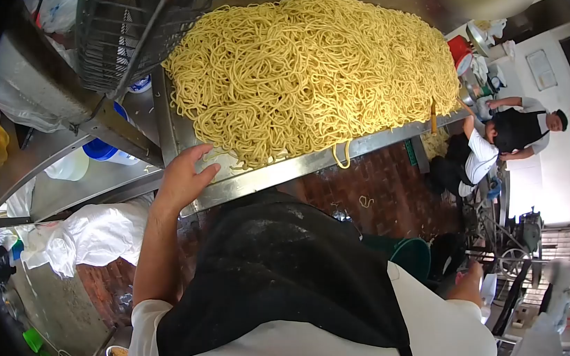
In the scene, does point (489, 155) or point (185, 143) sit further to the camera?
point (489, 155)

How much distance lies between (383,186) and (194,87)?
1.54 metres

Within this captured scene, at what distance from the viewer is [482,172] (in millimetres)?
1180

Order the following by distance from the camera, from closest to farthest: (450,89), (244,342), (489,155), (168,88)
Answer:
(244,342) < (168,88) < (450,89) < (489,155)

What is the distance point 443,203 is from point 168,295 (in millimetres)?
2463

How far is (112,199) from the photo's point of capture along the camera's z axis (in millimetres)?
967

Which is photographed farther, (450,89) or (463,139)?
(463,139)

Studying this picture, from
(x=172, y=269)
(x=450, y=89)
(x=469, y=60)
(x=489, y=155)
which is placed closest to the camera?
(x=172, y=269)

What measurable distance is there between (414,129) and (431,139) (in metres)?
1.28

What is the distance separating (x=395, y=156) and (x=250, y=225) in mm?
1666

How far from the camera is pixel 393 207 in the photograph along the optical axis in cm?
161.2

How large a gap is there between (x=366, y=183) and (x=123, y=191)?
167.4cm

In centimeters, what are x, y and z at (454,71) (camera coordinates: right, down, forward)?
(97.0, -62.2, 83.1)

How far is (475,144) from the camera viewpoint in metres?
1.12

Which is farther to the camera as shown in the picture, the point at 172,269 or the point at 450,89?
the point at 450,89

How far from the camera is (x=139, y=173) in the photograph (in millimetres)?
624

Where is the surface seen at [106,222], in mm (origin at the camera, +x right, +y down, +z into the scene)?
(-934, 234, 800)

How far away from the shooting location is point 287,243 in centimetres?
27.5

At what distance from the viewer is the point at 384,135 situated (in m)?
0.65

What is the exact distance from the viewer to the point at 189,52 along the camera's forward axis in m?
0.46

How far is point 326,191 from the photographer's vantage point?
57.04 inches

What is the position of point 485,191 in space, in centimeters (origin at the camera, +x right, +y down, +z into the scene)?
(230.8, 17.2, 165.0)

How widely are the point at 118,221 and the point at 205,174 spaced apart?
896mm
